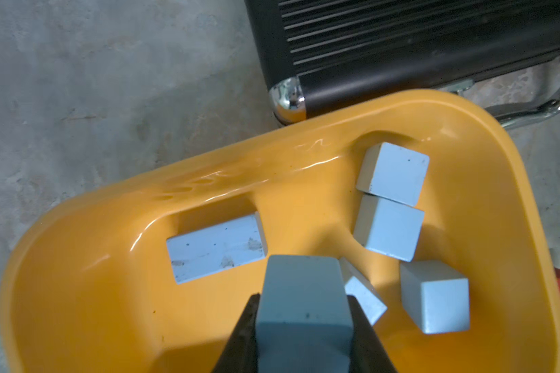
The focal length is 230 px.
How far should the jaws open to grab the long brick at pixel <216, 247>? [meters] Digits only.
0.028
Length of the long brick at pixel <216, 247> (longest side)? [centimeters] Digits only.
6.0
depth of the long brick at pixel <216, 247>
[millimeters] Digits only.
150
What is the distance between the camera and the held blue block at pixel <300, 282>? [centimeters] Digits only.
8.2
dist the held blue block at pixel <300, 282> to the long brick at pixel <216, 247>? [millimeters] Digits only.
88
